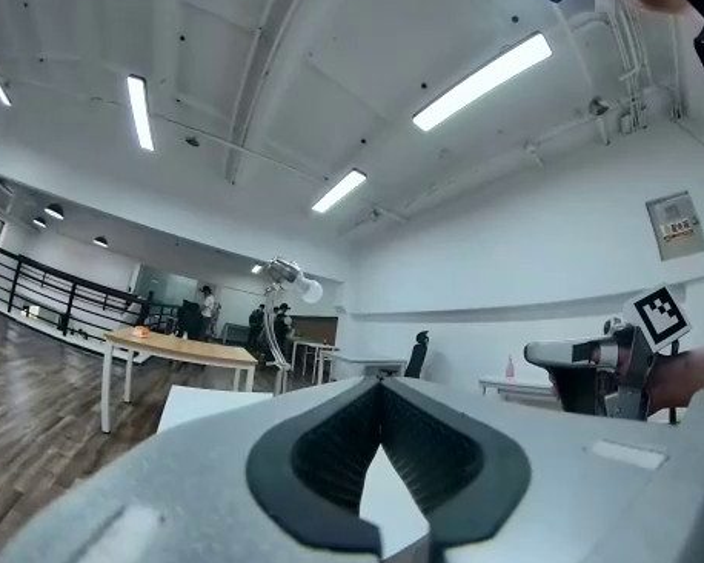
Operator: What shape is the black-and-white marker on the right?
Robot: Square
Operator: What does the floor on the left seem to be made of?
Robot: Wood or wood-look planks
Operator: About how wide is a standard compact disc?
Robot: About 12 centimetres
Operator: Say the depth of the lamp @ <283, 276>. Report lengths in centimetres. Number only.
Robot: 45
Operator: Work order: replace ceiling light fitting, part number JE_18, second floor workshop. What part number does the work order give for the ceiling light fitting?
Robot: The part number given is JE_18.
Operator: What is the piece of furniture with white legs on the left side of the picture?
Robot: A table
